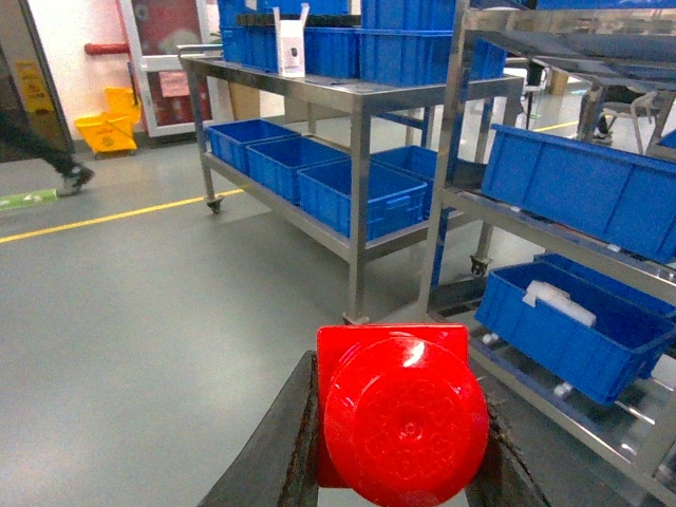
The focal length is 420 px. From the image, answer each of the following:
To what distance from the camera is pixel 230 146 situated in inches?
84.70

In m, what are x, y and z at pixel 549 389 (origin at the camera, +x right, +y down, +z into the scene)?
(0.558, 0.338, 1.144)

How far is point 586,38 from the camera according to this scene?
808mm

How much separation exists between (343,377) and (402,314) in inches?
67.95

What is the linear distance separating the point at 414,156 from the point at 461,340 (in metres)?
2.045

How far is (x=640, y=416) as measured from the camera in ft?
3.750

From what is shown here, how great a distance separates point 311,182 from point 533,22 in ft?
3.068

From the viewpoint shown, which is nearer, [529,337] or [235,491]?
[235,491]

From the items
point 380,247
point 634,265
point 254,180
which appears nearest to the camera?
point 634,265

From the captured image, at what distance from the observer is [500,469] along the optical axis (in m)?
0.072

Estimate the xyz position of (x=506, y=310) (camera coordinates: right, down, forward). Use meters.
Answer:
(0.467, 0.131, 1.215)

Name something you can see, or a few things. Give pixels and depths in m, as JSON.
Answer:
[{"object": "red block", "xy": [396, 417], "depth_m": 0.068}]

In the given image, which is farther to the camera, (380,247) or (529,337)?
(380,247)

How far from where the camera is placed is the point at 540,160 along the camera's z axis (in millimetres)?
967

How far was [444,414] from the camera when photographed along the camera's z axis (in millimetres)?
68

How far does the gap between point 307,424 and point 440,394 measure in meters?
0.023

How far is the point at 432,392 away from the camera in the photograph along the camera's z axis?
0.069 m

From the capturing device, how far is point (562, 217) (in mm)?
942
